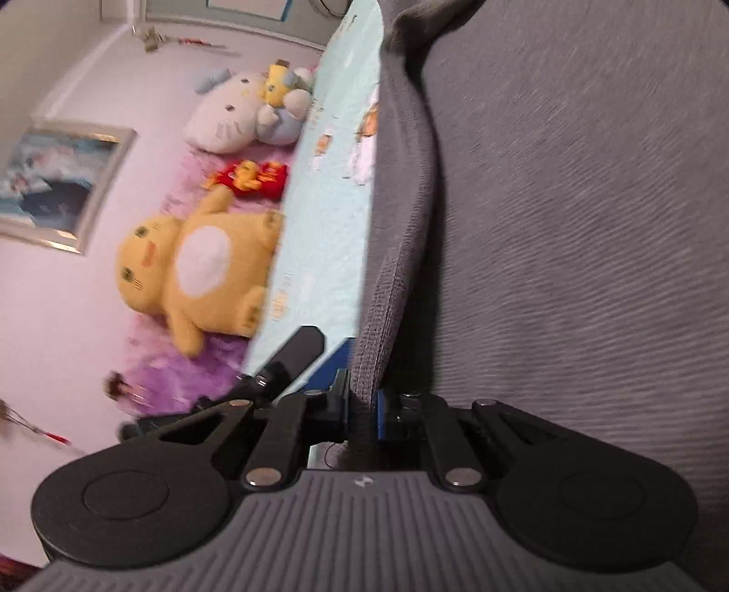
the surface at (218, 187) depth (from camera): 1.108 m
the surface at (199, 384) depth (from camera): 1.015 m
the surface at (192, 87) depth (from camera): 1.575 m
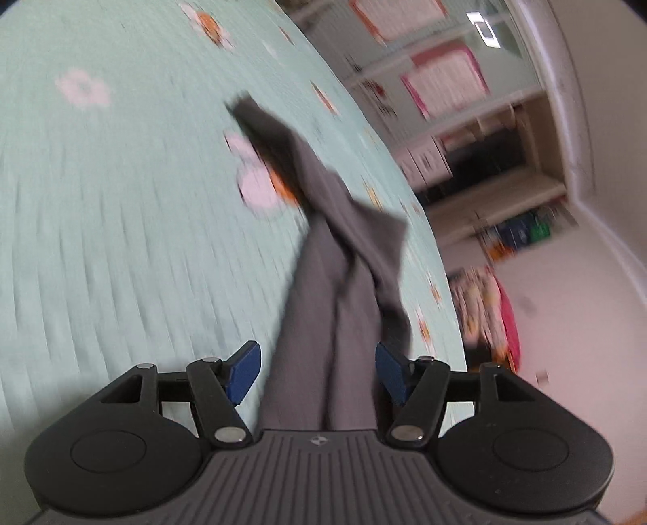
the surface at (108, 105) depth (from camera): 0.168 m
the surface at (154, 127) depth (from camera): 0.209 m
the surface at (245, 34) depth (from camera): 0.477 m
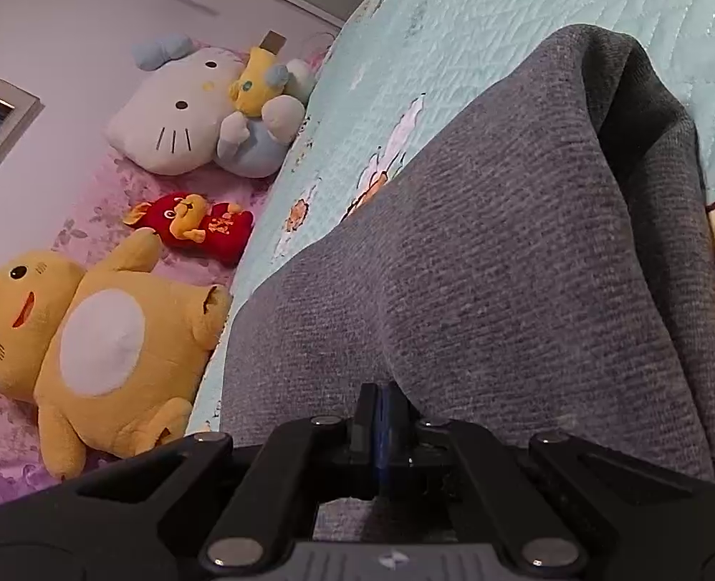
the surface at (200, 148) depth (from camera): 1.426 m
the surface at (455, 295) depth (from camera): 0.114 m
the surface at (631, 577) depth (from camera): 0.050 m
